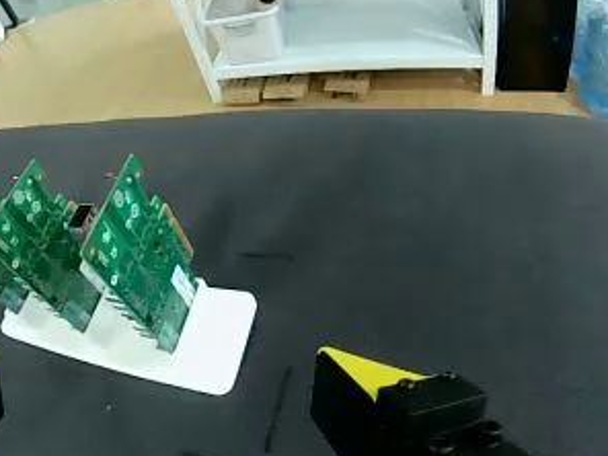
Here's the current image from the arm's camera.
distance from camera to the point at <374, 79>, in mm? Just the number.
1688
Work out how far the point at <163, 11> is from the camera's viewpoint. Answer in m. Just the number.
2.561
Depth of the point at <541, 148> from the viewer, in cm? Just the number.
36.1
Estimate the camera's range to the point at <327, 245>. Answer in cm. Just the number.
33.9
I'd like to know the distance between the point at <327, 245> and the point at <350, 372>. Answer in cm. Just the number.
24.2
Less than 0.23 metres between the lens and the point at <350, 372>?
Yes
